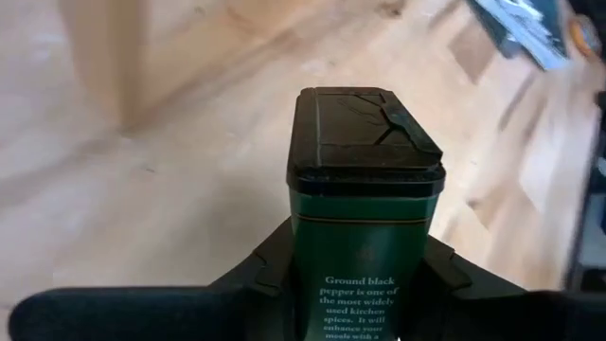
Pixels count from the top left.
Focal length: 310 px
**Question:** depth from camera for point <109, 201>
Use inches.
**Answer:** It's about 5 inches away.

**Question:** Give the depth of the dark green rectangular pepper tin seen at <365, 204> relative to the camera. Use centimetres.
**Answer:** I'd estimate 6 centimetres.

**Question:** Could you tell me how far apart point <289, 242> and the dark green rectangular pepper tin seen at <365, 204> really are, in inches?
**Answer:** Straight line: 1 inch.

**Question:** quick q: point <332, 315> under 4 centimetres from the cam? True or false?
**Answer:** false

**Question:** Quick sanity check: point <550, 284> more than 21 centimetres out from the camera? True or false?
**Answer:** true

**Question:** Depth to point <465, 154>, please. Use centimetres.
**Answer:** Depth: 25 centimetres.

